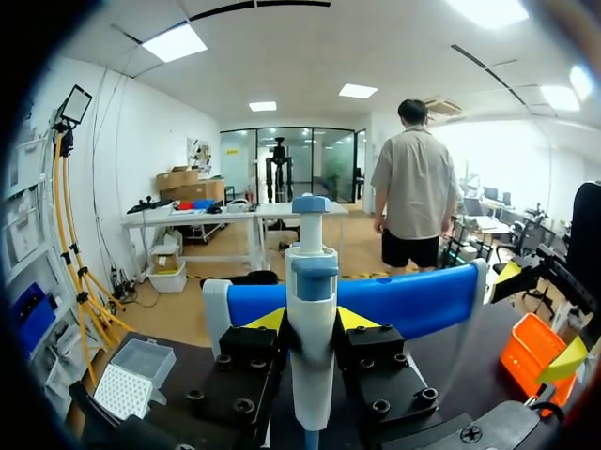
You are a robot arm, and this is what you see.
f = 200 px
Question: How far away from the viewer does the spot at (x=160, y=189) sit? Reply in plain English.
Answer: I'd estimate 231 cm.

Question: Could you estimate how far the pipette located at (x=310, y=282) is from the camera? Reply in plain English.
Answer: Its depth is about 8 cm.

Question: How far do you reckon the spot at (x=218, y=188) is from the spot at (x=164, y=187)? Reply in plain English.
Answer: It's about 95 cm.

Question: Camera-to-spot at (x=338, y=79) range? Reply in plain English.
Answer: 242 cm from the camera.

